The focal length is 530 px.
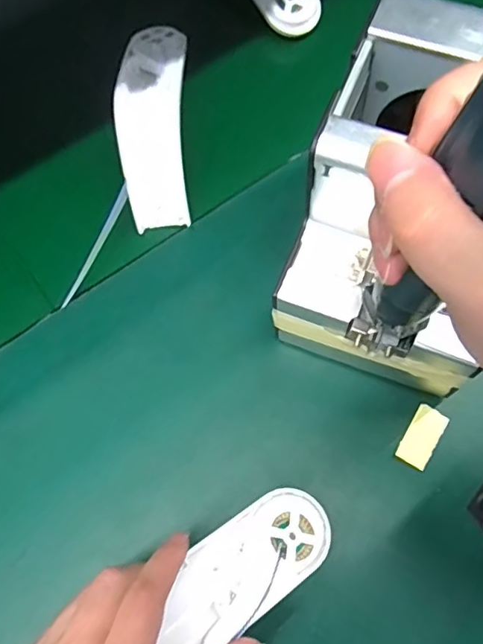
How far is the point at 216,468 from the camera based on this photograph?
36.6 cm

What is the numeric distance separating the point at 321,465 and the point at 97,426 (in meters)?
0.16

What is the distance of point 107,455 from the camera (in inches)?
14.74

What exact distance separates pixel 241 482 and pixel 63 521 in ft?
0.40

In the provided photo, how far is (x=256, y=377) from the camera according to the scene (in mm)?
383

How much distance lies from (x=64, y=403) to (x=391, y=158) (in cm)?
30.3

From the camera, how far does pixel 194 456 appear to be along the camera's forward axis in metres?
0.37

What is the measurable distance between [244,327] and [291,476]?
0.11m

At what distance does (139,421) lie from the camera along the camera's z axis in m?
0.38

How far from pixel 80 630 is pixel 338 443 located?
18.6 centimetres

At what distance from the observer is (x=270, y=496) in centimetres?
32.4

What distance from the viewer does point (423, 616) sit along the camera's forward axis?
0.31m

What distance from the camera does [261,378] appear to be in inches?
15.03

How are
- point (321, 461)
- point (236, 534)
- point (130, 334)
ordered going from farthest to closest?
point (130, 334) > point (321, 461) > point (236, 534)

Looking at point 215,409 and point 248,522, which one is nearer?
point 248,522

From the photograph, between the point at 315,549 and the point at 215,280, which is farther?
the point at 215,280

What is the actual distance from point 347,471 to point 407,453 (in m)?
0.04

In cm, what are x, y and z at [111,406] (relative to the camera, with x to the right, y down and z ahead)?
(-9.3, 6.1, 38.4)

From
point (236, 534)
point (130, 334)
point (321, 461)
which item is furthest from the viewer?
point (130, 334)

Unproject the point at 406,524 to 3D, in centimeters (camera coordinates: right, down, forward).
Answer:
(10.6, 13.1, 33.3)

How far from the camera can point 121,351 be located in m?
0.40

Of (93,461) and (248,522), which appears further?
(93,461)

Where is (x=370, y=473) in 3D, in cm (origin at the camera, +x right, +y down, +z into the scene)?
(8.6, 10.2, 34.8)
